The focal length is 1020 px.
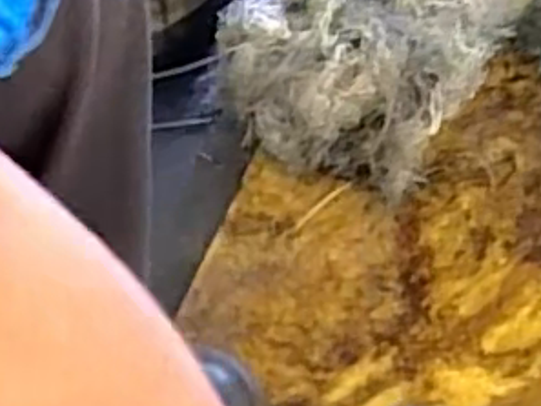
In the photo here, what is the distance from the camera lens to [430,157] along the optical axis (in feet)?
2.38

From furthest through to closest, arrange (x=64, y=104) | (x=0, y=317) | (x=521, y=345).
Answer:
(x=521, y=345), (x=64, y=104), (x=0, y=317)

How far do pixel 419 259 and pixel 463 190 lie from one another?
6.3 centimetres

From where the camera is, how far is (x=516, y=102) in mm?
749

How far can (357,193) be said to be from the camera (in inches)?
28.16

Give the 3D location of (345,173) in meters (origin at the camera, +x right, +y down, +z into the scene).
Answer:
(0.052, -0.021, 0.717)

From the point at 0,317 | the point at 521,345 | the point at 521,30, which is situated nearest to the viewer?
the point at 0,317

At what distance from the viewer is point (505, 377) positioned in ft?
2.17

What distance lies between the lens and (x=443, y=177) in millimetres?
723

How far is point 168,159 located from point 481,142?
0.23m

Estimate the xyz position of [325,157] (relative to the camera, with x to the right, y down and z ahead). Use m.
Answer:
(0.038, -0.032, 0.710)

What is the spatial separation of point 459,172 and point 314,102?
0.406ft

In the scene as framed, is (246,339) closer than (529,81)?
Yes

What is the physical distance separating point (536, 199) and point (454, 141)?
7.1 centimetres

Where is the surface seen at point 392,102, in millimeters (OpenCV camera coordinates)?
(84, -69, 697)

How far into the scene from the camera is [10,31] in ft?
0.58

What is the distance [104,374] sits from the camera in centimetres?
23.5

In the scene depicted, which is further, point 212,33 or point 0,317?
point 212,33

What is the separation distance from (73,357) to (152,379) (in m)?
0.04

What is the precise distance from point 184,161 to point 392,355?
0.664 ft

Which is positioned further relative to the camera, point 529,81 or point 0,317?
point 529,81

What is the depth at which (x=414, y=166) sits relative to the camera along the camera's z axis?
71.2 centimetres

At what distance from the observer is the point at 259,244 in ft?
2.31
